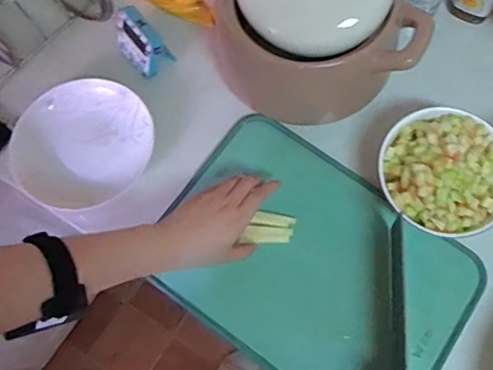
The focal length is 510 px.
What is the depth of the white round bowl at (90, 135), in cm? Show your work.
Edge pixels: (8, 144), (154, 144)
Real size: about 18.6 cm
Apparent size = 154 - 8 = 146 px
Depth = focal length * real size / apparent size = 510 * 18.6 / 146 = 65.0 cm
